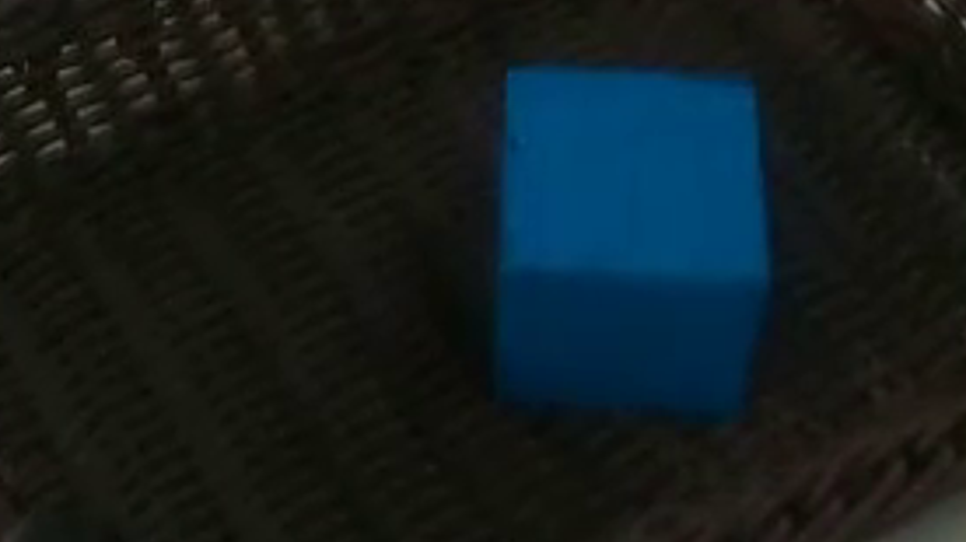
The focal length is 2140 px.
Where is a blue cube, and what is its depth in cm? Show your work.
Pixel: (635, 225)
Edge pixels: (626, 407), (642, 72)
Size in the image = √((642 − 626)² + (407 − 72)²) = 335 px
Actual size ≈ 6.8 cm
Distance from the camera = focal length × actual size / size in the image = 2140 × 6.8 / 335 = 43.4 cm
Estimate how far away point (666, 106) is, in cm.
42.6
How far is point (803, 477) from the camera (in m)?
0.378
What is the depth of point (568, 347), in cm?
42.3
